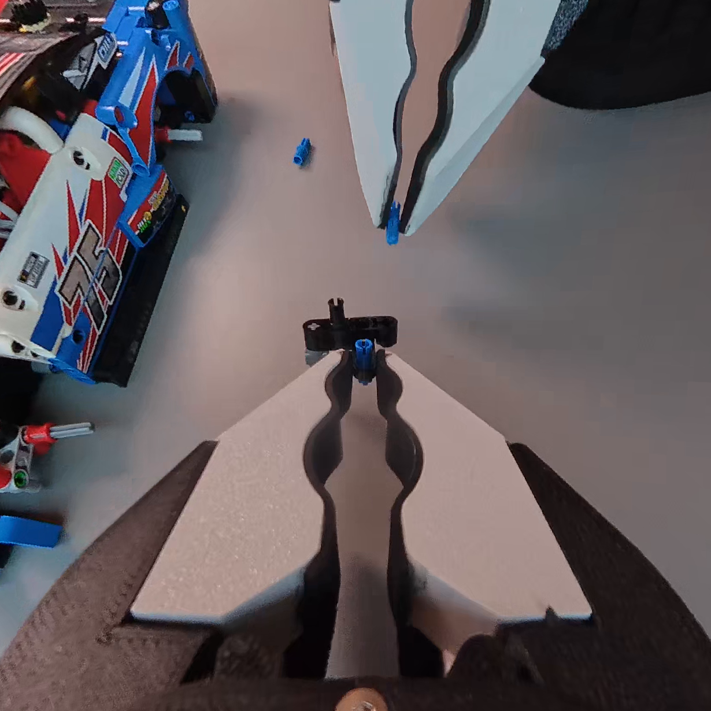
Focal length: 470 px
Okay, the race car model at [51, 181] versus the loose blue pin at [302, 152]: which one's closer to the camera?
Should be the race car model.
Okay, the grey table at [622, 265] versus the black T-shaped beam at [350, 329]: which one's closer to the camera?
Should be the black T-shaped beam.
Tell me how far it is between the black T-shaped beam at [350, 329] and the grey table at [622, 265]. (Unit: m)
Approximately 0.121 metres.
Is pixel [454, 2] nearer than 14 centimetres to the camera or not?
No
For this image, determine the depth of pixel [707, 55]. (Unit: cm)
The camera is 22.2 centimetres from pixel [707, 55].
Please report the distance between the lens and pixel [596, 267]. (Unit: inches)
The camera is 7.6 inches from pixel [596, 267].
